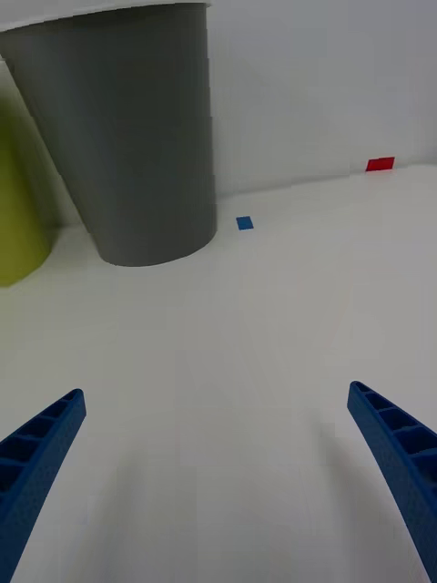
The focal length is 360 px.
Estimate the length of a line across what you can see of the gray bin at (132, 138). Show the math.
Real span ≈ 16.9 cm
Edge pixels: (41, 136), (211, 129)
Apparent span = √((211 - 41)² + (136 - 129)²) = 170 px
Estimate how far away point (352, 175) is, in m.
0.562
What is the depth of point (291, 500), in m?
0.182
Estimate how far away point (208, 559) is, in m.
0.166
